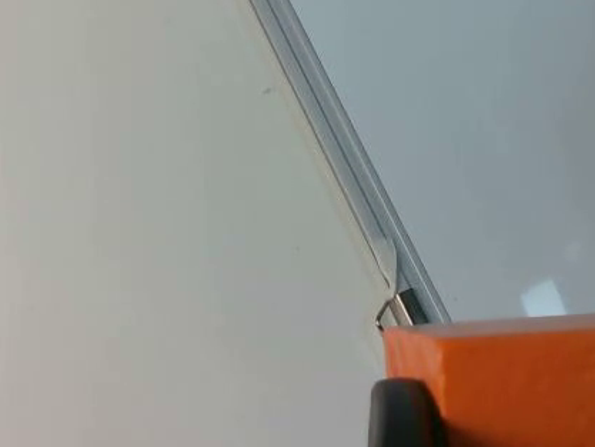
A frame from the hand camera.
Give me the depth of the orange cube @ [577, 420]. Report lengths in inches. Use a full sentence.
The camera sees the orange cube @ [577, 420] at a depth of 4.2 inches.
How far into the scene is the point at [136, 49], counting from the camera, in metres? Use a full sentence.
The point at [136, 49] sits 0.446 metres from the camera.
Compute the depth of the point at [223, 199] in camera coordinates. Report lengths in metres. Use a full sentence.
The camera is separated from the point at [223, 199] by 0.419 metres.
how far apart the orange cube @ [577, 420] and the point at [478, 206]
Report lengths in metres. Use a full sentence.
The straight-line distance between the orange cube @ [577, 420] and the point at [478, 206] is 0.315 metres.
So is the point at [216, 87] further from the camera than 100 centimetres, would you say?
No
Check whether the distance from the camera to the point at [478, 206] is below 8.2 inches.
No
